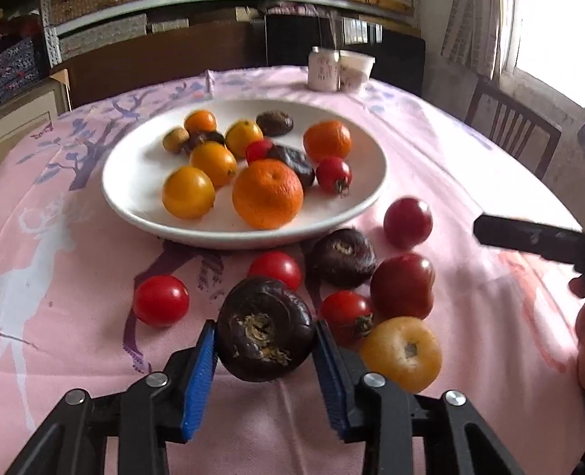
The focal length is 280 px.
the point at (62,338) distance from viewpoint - 0.120 m.
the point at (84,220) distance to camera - 0.198 m.
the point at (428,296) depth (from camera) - 0.134 m.
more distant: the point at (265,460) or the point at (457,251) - The point at (457,251).
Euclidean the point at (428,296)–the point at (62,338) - 0.217 m.
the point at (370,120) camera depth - 0.402 m.
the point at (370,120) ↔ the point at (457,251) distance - 0.277 m.
